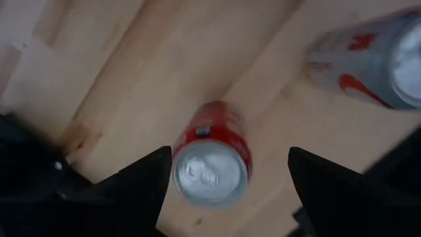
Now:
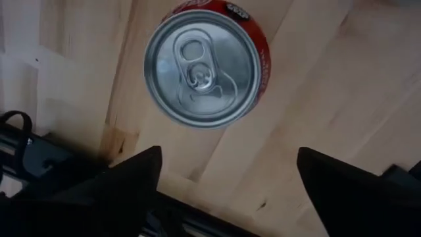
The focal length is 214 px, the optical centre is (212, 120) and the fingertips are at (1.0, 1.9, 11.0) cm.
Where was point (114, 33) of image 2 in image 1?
[106, 43]
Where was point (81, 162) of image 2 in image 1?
[36, 148]
